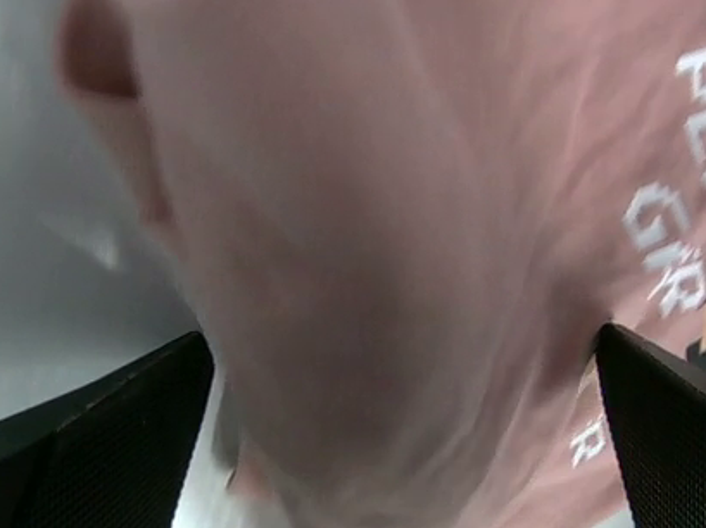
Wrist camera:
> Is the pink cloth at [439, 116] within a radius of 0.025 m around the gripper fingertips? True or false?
false
